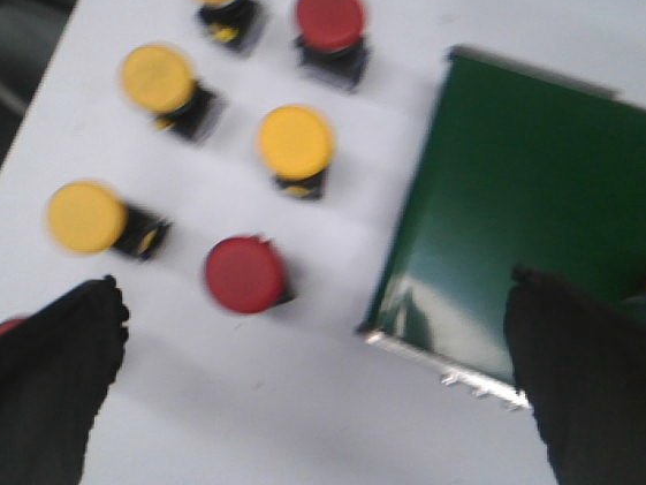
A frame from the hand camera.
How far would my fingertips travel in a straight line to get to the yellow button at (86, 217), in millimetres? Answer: About 192mm.
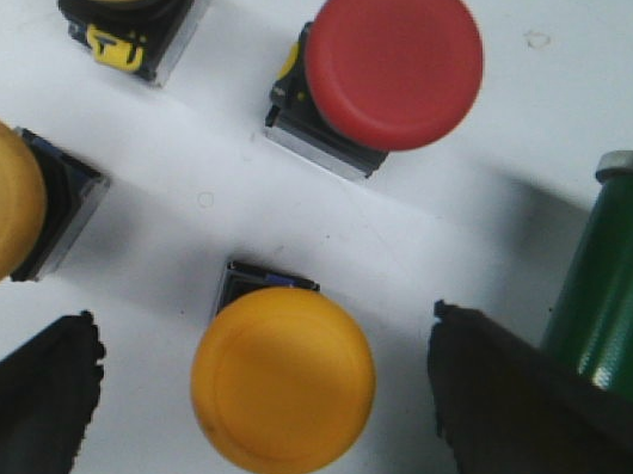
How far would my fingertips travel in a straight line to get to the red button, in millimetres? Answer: About 75mm.
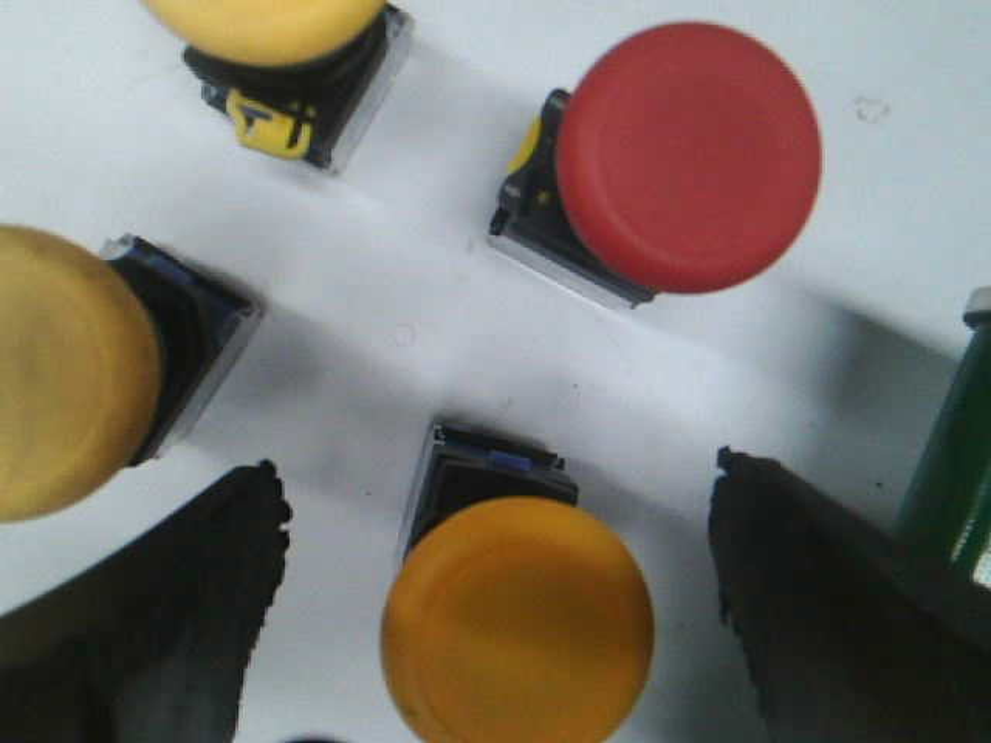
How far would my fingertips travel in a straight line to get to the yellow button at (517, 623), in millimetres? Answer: About 13mm.
